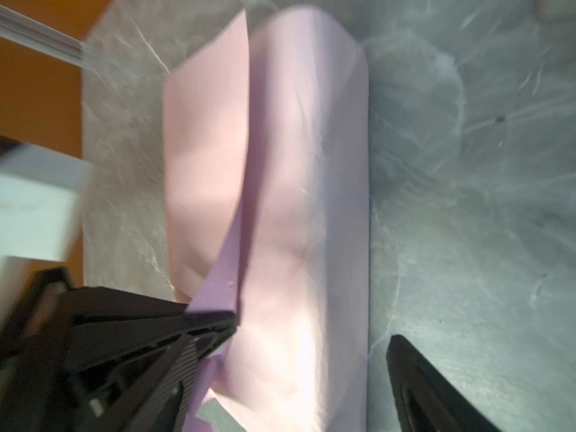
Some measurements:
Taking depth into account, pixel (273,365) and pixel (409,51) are 21.2 centimeters apart.
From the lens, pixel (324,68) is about 12.7 centimeters away.
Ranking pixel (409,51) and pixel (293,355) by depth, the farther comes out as pixel (409,51).
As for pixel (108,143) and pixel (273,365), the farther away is pixel (108,143).
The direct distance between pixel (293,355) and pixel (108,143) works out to 54.8 centimeters.
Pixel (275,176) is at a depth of 13.3 centimeters.
